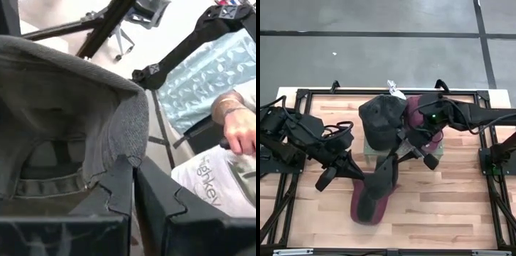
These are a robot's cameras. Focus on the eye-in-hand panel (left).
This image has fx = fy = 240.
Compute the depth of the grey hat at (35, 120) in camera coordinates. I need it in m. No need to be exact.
The depth is 0.17 m.

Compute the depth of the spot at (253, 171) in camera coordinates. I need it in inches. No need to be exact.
25 in from the camera.

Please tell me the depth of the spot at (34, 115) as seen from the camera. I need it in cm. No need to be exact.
The spot at (34, 115) sits about 17 cm away.

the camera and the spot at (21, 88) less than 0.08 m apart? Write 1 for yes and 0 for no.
0

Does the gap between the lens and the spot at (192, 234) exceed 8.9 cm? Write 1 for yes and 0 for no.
0

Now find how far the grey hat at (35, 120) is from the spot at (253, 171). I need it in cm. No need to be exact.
About 63 cm apart.

